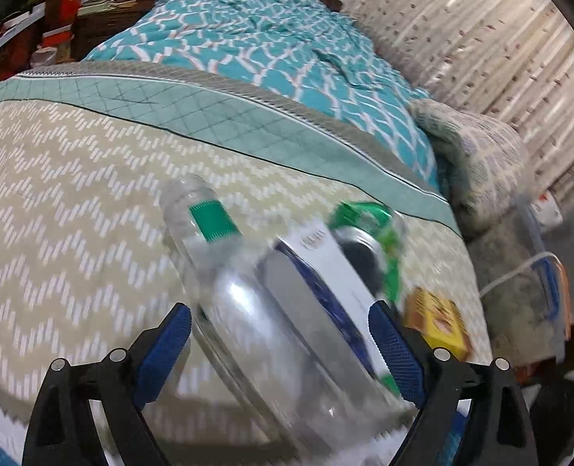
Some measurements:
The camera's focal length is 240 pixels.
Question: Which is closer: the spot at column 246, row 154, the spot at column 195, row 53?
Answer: The spot at column 246, row 154

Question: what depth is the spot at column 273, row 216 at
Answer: Around 22.8 cm

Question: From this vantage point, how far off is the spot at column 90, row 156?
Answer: Around 16.2 cm

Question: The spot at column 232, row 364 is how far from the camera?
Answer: Around 14.3 cm

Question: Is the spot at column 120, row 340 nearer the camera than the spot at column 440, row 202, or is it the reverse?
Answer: The spot at column 120, row 340

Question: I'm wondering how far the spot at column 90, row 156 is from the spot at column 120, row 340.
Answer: Around 17.0 cm

